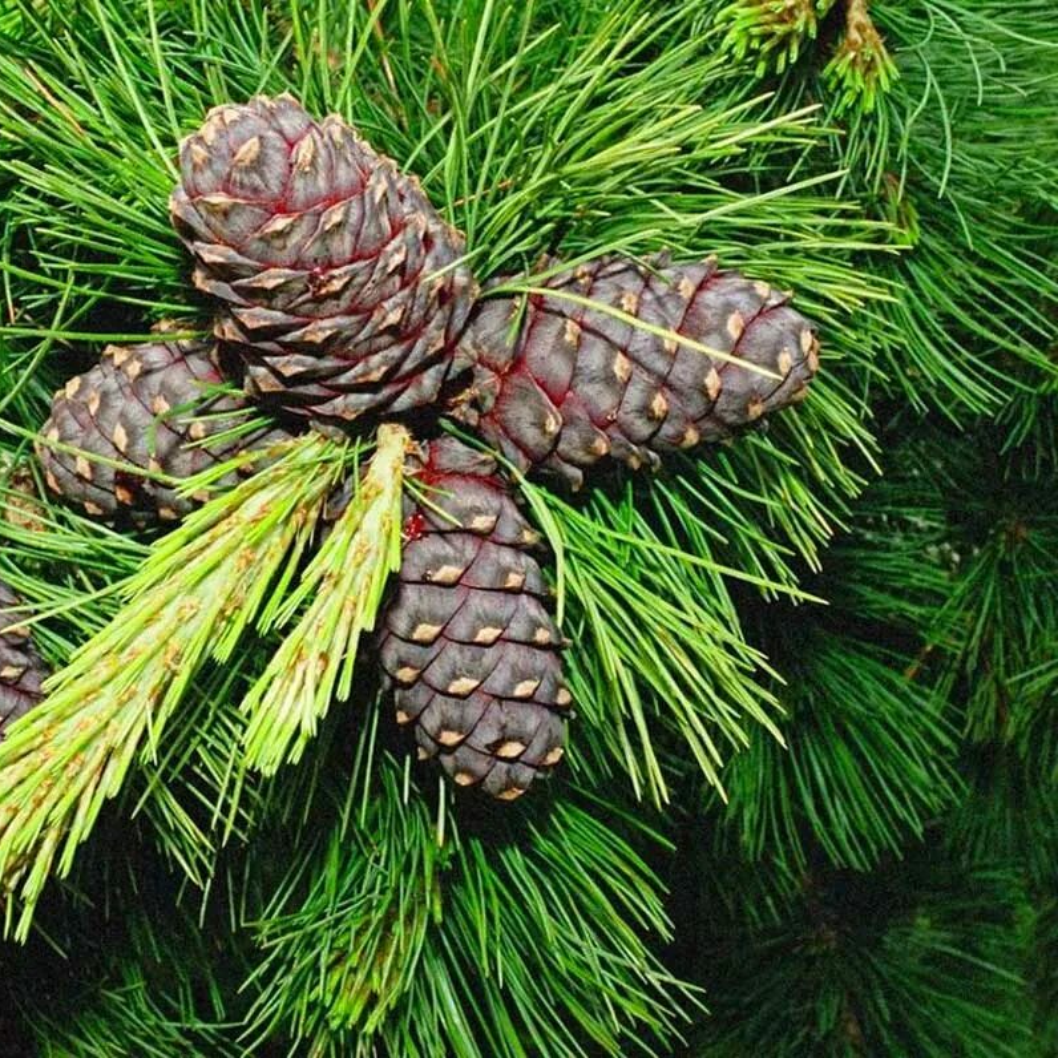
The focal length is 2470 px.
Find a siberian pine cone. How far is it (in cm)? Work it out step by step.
Location: (473, 629)
Endpoints: (444, 437), (501, 798)
Apparent span = sqrt((501 - 444)^2 + (798 - 437)^2) = 365 px
Actual span: about 7.3 cm
Distance = focal length * actual span / apparent span = 2470 * 7.3 / 365 = 49.4 cm
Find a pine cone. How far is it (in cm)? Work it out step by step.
Location: (628, 368)
Endpoints: (471, 395), (812, 334)
Apparent span = sqrt((812 - 471)^2 + (395 - 334)^2) = 346 px
Actual span: about 7.0 cm
Distance = focal length * actual span / apparent span = 2470 * 7.0 / 346 = 50.0 cm
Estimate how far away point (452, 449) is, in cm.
50.5
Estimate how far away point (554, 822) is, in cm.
56.5
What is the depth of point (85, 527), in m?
0.54
